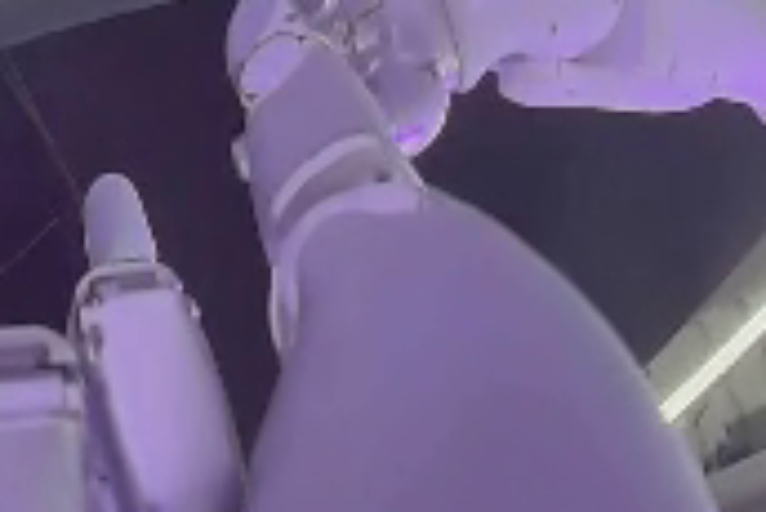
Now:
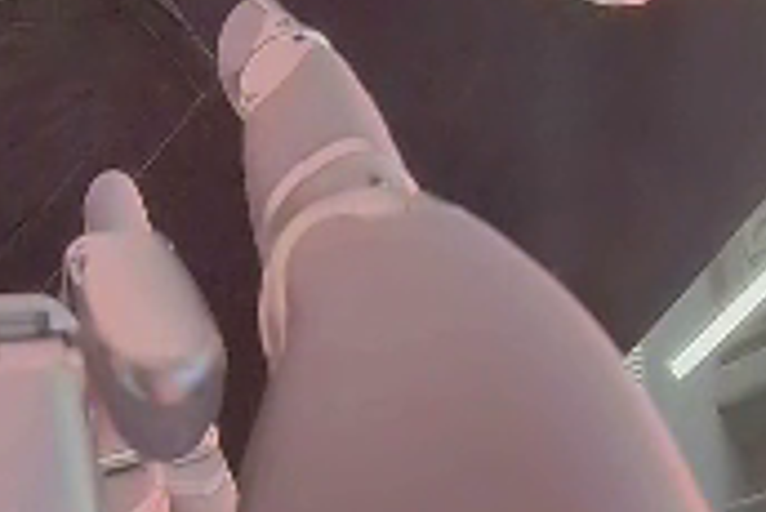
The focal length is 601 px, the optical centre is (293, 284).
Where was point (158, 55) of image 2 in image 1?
[10, 172]
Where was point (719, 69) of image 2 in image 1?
[582, 279]
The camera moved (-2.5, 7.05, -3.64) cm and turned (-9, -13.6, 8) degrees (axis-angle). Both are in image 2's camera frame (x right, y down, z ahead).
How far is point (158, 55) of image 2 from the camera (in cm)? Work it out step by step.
Match in image 1: (10, 172)
Lens distortion: too large to triangulate
Depth by eye ≈ 91.5 cm
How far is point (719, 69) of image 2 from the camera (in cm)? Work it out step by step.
Match in image 1: (582, 279)
Lens distortion: too large to triangulate
Depth by eye ≈ 98.9 cm
